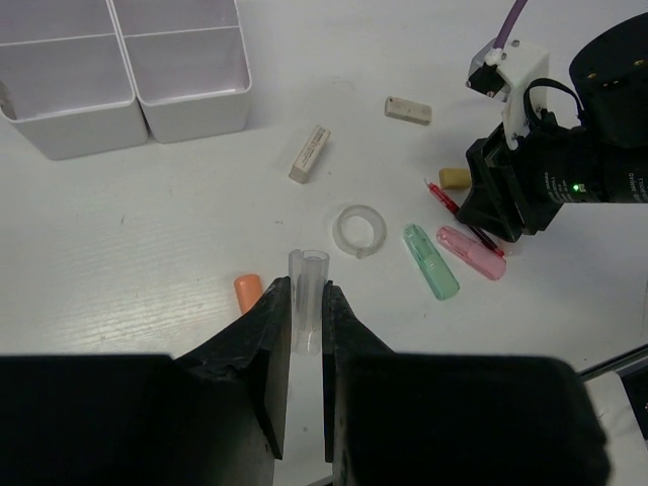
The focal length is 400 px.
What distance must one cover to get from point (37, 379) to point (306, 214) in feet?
1.222

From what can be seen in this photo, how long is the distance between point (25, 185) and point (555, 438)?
1.400 feet

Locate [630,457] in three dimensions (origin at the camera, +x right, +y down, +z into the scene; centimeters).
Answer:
(33.0, 22.7, 42.5)

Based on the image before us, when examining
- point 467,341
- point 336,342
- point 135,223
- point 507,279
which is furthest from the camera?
point 507,279

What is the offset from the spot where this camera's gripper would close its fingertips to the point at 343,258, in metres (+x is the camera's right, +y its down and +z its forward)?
(0.026, -0.005, 0.253)

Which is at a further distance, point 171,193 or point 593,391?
point 593,391

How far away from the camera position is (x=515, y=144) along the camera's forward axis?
306 millimetres

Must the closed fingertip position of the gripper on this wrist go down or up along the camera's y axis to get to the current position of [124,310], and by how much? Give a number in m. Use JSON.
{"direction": "down", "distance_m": 0.039}

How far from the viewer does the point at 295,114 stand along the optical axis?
42.4 centimetres

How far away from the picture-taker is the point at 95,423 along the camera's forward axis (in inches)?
1.20

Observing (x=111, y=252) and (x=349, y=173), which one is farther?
(x=349, y=173)

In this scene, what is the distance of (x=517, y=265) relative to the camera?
0.451 meters

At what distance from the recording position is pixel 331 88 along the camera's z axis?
1.450ft

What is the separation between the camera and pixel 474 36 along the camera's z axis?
1.677ft

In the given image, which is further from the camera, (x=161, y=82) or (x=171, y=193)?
(x=171, y=193)

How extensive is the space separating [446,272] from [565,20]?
0.437 meters

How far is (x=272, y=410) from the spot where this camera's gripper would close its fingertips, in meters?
0.060

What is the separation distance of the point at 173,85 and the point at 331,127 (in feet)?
0.534

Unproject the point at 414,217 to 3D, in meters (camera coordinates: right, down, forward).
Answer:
(0.098, -0.032, 0.432)

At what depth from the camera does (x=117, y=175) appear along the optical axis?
14.42 inches

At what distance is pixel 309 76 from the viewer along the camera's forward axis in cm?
43.9

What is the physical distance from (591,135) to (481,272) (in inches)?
7.71

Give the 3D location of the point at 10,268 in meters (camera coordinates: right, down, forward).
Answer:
(-0.262, 0.018, 0.329)

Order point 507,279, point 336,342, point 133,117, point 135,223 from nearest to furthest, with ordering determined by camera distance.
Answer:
1. point 336,342
2. point 133,117
3. point 135,223
4. point 507,279

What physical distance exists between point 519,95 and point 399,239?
180 mm

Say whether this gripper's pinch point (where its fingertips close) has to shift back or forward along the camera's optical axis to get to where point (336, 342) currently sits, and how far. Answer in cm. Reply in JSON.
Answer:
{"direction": "back", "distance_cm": 6.3}

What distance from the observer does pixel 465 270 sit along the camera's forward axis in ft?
1.421
